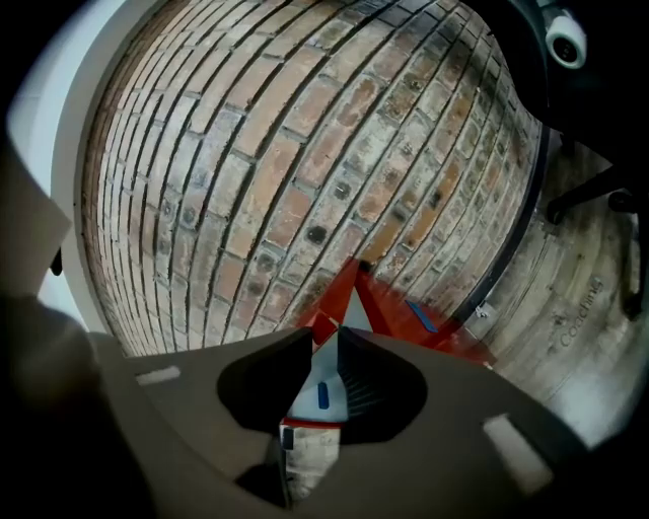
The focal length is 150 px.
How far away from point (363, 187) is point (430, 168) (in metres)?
0.141

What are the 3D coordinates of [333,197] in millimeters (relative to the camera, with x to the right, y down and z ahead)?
(13, -98, 244)

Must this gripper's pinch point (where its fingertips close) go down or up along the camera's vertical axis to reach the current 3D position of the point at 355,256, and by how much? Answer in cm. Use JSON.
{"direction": "up", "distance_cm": 5.2}

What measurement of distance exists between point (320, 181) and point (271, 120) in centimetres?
13.2

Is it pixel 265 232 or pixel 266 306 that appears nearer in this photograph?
pixel 265 232

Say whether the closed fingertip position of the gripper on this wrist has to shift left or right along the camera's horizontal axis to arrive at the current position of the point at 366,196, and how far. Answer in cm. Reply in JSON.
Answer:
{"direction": "right", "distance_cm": 7.7}

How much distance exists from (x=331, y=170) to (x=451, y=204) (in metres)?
0.261

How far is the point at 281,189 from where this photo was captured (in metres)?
0.233

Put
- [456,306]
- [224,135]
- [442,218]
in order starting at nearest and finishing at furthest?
[224,135], [442,218], [456,306]

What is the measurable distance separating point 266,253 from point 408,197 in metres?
0.283

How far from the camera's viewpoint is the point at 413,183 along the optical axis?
0.792 feet

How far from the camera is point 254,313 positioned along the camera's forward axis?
329 millimetres

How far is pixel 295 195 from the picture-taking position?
23.9 centimetres

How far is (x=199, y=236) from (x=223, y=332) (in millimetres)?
273

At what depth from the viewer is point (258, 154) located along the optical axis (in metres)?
0.208

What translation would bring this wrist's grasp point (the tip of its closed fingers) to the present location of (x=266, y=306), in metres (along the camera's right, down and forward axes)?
(-0.126, 0.060, 0.216)

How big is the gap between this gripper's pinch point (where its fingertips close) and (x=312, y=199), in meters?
0.201

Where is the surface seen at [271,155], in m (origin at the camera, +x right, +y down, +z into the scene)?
(-0.086, -0.160, 0.211)

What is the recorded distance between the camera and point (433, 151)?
0.216 metres

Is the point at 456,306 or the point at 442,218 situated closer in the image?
the point at 442,218

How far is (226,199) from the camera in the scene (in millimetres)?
230

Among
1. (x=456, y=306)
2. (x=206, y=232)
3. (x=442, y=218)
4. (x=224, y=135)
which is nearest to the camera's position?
(x=224, y=135)

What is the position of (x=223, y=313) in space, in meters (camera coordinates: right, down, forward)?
(-0.252, 0.142, 0.325)

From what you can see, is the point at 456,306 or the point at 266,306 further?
the point at 456,306

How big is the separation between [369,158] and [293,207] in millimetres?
150

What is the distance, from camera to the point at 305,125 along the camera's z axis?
0.641 ft

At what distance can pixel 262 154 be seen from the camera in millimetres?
208
